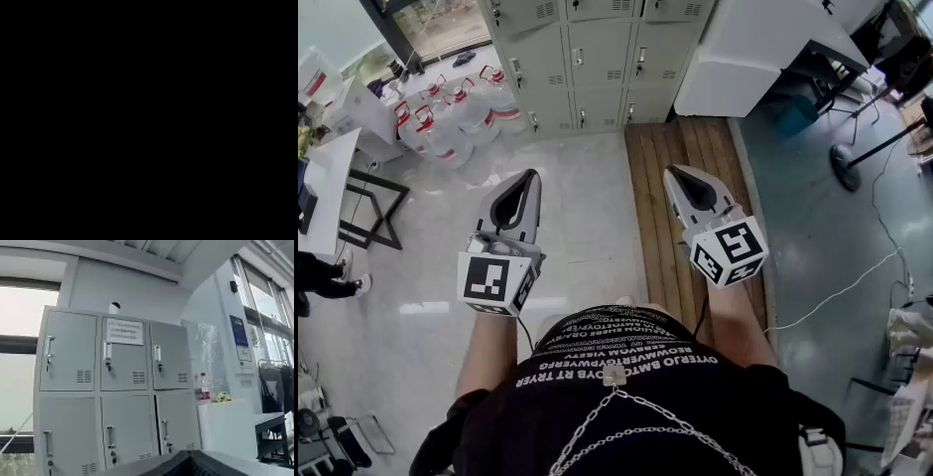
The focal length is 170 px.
Determine whether the surface at (205,274) is positioned at a distance of less than 1m from the camera.
No
Depth reading at the surface at (157,307)?
Approximately 1.76m.
Could you estimate how far the lockers at (117,401) is from the camera?
0.90m, roughly.
What's the z-distance of the surface at (129,272) from the camera?
Close to 1.78m.
What depth would a depth sensor at the camera report for the surface at (87,275)?
About 1.58m.
distance camera the surface at (234,354)
Around 2.00m.
Depth reading at the surface at (67,401)?
The camera is 0.78m from the surface at (67,401).
What's the depth of the surface at (81,343) in this frame?
I'd say 0.93m.
